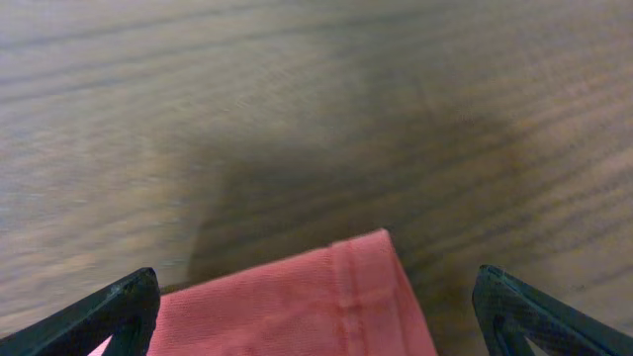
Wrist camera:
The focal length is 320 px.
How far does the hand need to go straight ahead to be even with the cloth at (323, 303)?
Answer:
0.008 meters
